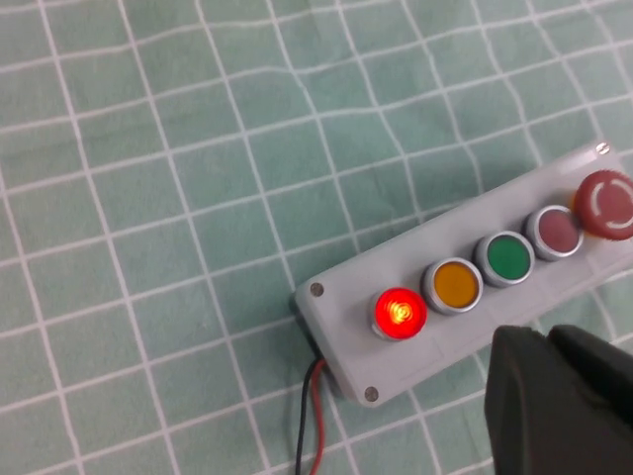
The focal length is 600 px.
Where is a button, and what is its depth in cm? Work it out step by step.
Position in the image: (603, 202)
Edge pixels: (603, 170), (603, 237)
Apparent size = 237 - 170 = 67 px
Physical size: about 3.6 cm
Distance = focal length * physical size / apparent size = 600 * 3.6 / 67 = 32.2 cm
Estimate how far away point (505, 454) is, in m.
0.105
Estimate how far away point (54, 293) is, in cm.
34.3
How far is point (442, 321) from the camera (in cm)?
30.7
